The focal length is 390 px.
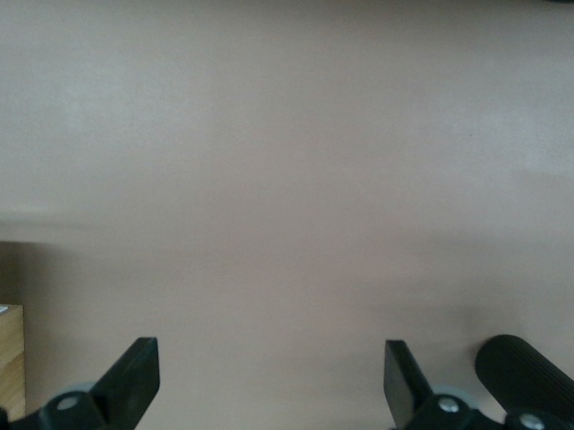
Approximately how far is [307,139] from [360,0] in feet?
0.68

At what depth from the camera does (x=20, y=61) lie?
54.3 cm

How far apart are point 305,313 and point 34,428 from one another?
0.51 meters

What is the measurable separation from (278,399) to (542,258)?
0.47 meters

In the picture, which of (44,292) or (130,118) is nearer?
(130,118)

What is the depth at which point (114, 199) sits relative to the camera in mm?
572

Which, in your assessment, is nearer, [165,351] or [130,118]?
[130,118]

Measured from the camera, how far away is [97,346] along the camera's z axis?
606 millimetres

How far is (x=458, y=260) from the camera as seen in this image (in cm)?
58.1

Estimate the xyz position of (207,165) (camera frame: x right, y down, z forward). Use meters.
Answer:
(-0.115, -0.072, 0.563)

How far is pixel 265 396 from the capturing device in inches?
24.28

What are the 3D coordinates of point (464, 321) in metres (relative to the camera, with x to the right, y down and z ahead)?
(0.278, 0.167, 0.595)

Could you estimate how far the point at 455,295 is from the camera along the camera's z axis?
1.933 feet

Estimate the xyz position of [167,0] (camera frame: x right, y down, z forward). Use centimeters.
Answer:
(-16.5, -29.7, 52.9)

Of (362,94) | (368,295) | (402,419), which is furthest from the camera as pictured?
(368,295)

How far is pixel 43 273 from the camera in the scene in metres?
0.59

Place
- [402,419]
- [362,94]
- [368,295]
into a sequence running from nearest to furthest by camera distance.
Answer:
[402,419]
[362,94]
[368,295]

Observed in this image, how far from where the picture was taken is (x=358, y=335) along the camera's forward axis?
600 millimetres

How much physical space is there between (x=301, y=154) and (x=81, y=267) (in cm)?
37.2

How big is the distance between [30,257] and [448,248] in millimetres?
629

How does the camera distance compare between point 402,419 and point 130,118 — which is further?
point 130,118

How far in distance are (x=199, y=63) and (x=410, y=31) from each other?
0.30 metres

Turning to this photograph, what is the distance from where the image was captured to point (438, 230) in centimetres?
57.4
